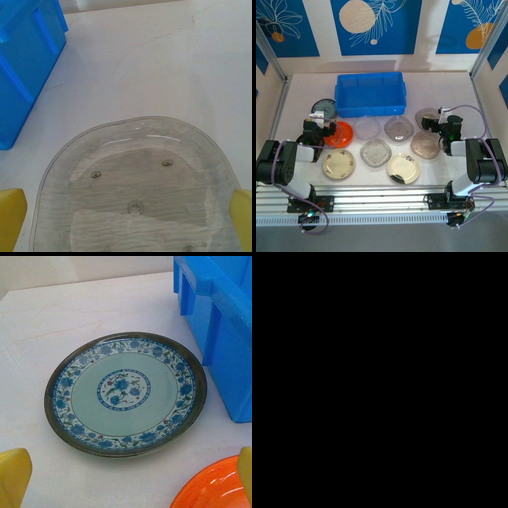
remaining fingertip advance to the blue plastic bin at 245,355:
0.057 m
the teal-grey patterned plate at 125,393 distance from fingertips:
0.111 m
tool-frame planar fingertip move to the orange plate at 208,489:
0.047 m right / 0.043 m down
TCP centering move for the blue plastic bin at 245,355:
0.073 m right / 0.030 m up
approach-axis distance from fingertips to the orange plate at 208,489:
0.016 m
